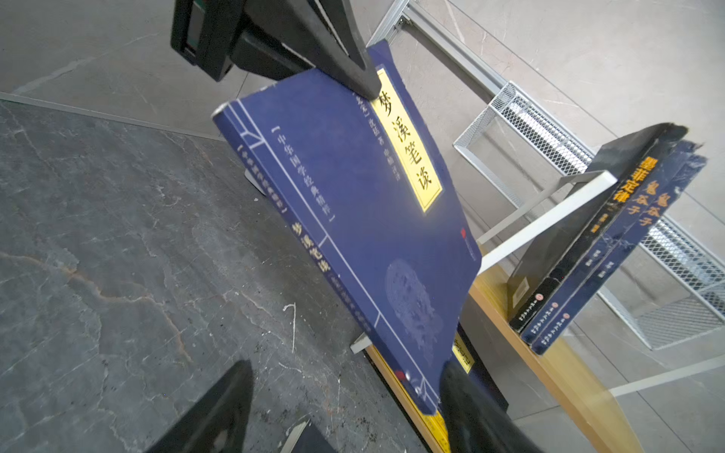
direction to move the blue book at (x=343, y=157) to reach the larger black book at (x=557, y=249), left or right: right
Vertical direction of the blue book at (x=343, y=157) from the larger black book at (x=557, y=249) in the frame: up
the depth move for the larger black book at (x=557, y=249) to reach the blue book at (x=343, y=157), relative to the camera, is closer
